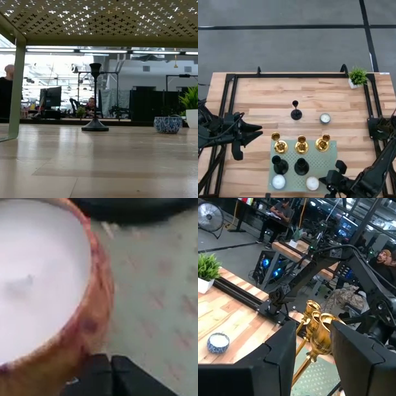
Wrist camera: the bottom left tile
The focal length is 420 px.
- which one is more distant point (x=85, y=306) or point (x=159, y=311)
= point (x=159, y=311)
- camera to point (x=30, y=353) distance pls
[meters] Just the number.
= 0.099
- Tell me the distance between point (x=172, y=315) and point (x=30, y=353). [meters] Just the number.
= 0.050
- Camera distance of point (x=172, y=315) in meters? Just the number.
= 0.130
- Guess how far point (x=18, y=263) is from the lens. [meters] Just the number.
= 0.118
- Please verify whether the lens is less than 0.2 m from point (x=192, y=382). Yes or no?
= yes
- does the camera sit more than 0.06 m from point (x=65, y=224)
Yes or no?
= yes
